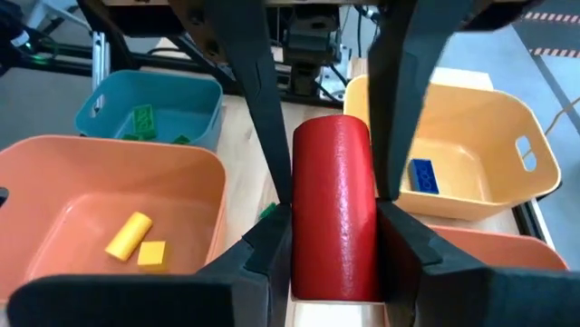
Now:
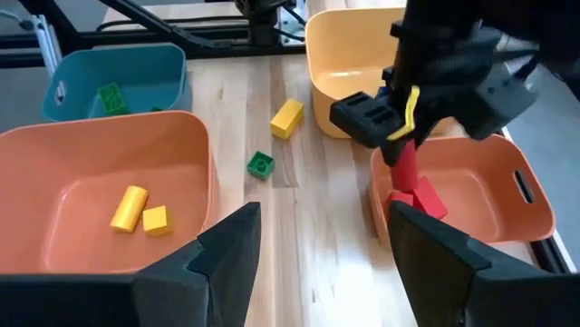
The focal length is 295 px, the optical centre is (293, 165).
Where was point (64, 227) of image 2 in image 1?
[60, 241]
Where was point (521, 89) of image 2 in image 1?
moved
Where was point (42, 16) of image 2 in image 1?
[102, 34]
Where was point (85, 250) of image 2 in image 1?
[73, 270]
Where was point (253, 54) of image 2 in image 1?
[289, 101]
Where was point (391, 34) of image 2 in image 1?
moved
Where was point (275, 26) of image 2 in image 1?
[316, 79]
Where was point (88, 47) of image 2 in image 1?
[135, 68]
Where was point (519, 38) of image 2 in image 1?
moved
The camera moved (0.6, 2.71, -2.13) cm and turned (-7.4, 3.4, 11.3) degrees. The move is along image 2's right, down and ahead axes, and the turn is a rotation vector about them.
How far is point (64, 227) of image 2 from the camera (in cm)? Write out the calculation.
Same point in image 1: (60, 241)
Lens distortion: small
Without the rotation = (60, 241) rotated by (7.4, -3.4, -11.3) degrees = (56, 250)
Shift in y = 250 - 227 = 23 px
Pixels from centre = 250 - 165 = 85 px
Depth = (focal length * move down - pixels from centre * move ahead) / shift = (295 * 2.71 - 85 * (-2.13)) / 23 = (799.45 - (-181.05)) / 23 = 980.5 / 23 = 42.6 cm
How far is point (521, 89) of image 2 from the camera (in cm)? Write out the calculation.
Same point in image 1: it moved, so can't triangulate
Estimated depth ~ 22.1 cm
